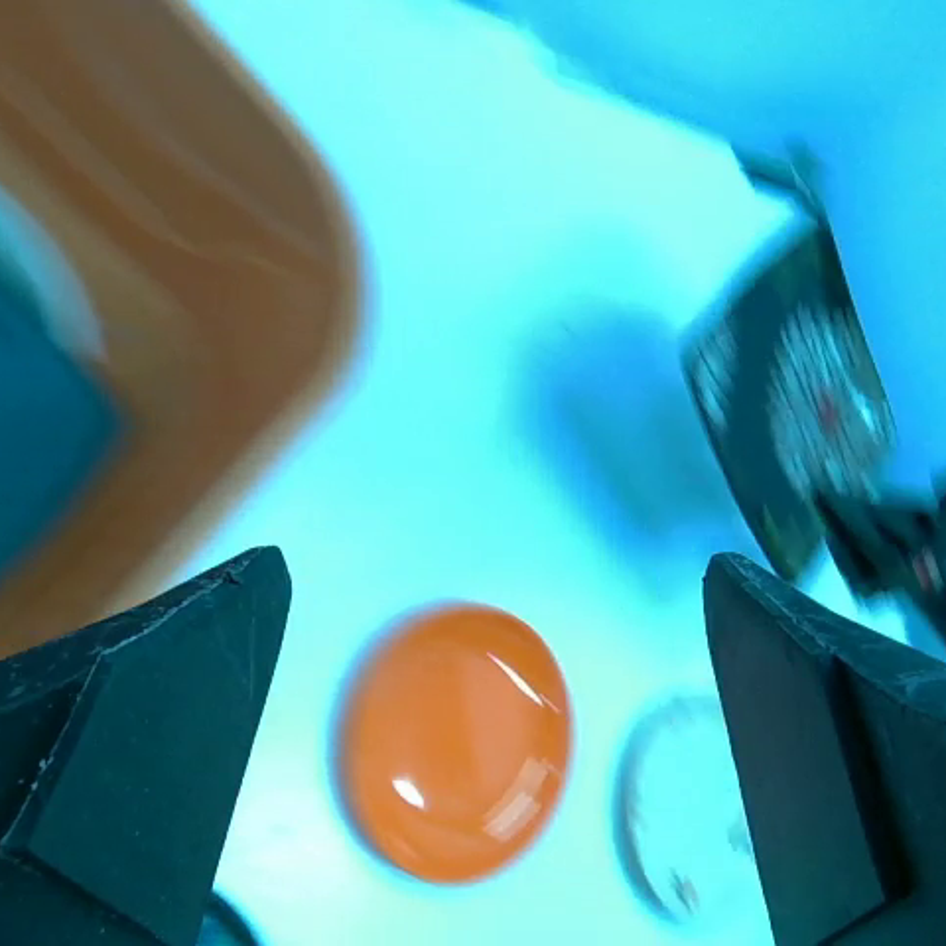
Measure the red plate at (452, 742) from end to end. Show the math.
Real span ~ 15.0 cm
Opposite edges: (453, 606), (453, 881)
Apparent span = 881 - 606 = 275 px
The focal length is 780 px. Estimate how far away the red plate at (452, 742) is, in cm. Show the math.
Depth = focal length * real span / apparent span = 780 * 15.0 / 275 = 42.5 cm
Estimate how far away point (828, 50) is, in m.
0.73
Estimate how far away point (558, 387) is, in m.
0.55
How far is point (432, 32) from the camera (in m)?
0.55
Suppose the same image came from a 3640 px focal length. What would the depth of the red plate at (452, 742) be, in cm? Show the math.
Depth = focal length * real span / apparent span = 3640 * 15.0 / 275 = 198.5 cm
